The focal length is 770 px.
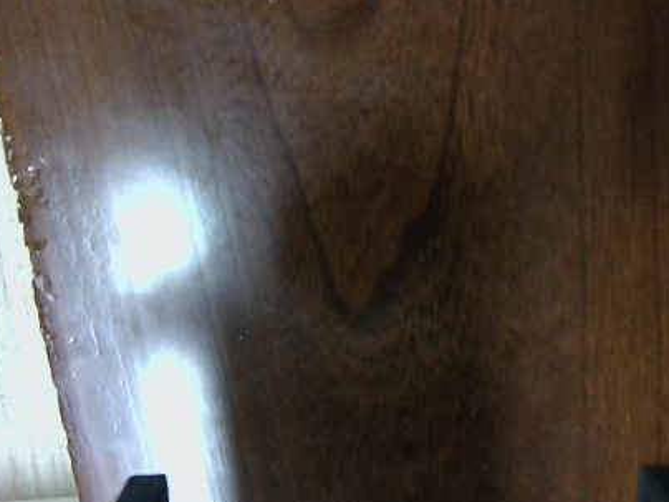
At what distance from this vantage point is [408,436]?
247 millimetres

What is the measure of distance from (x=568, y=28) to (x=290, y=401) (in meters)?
0.14

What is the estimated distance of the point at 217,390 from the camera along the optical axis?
243mm

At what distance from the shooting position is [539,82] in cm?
21.9

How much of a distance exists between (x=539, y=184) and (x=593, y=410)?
2.94 inches

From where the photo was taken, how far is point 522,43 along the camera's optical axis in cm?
21.6

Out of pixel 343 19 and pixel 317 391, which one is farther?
pixel 317 391

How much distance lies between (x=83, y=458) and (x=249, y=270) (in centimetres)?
8.2

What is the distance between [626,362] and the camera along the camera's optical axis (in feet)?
0.79

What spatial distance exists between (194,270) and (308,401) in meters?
0.06

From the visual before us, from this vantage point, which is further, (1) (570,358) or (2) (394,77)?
(1) (570,358)

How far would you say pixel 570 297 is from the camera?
235mm

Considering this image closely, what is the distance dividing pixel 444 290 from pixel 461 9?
8.3 centimetres

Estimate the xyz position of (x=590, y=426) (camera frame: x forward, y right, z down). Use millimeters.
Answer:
(245, 81, 55)

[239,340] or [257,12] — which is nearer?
[257,12]

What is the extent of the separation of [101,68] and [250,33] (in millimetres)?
44

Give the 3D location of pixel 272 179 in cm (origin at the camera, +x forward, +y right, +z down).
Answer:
(22.7, -1.8, -2.1)

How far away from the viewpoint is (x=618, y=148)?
0.22 meters

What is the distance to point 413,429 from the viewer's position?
0.25m

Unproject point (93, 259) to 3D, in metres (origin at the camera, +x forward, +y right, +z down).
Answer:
(0.233, -0.073, 0.002)

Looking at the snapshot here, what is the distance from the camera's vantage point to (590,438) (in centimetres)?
24.6
